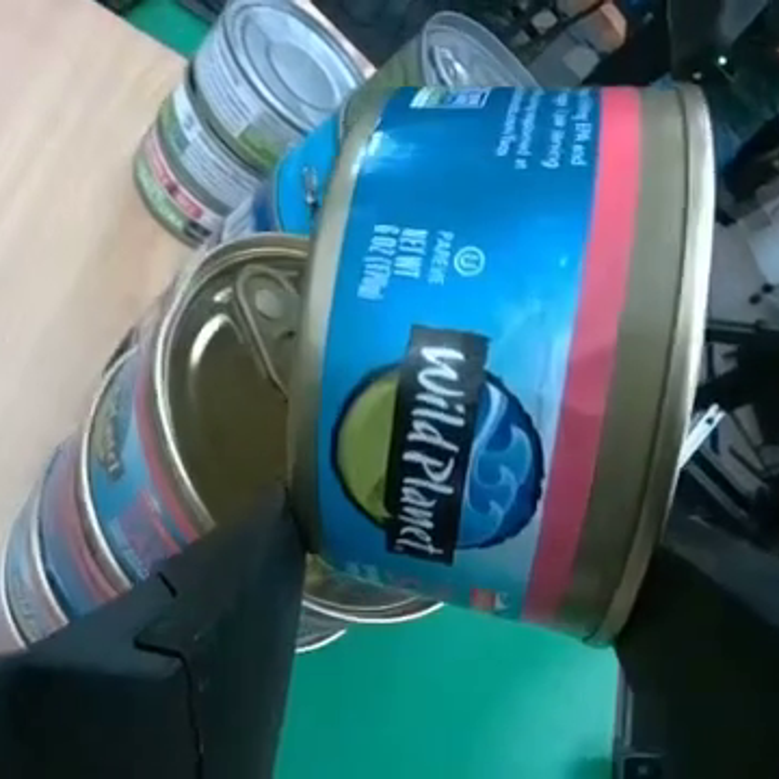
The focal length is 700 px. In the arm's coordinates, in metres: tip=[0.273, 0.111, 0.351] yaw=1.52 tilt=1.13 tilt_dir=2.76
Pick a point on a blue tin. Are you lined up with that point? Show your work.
Blue tin: at (494, 355)
Where the gripper would land if it went straight down: (319, 599)
Gap right in the picture ~ -0.020 m (measured in the arm's xy plane; from this camera angle, the point appears right of the landing spot)
Gap up in the picture ~ -0.001 m
Picture right, in the arm's axes = (cos(yaw), sin(yaw)) = (cos(1.52), sin(1.52)) = (0.051, 0.999)
Picture up, in the arm's axes = (-sin(yaw), cos(yaw)) = (-0.999, 0.051)
Move = gap right * picture right + gap up * picture up = -0.020 * (0.051, 0.999) + (-0.001) * (-0.999, 0.051) = (0.000, -0.020) m
New position = tip + move = (0.273, 0.111) + (0.000, -0.020) = (0.273, 0.091) m
Distance to move = sqrt(0.000**2 + (-0.020)**2) = 0.02000 m
Lined up (within 0.02 m)? 0.02000 >= 0.02, so no
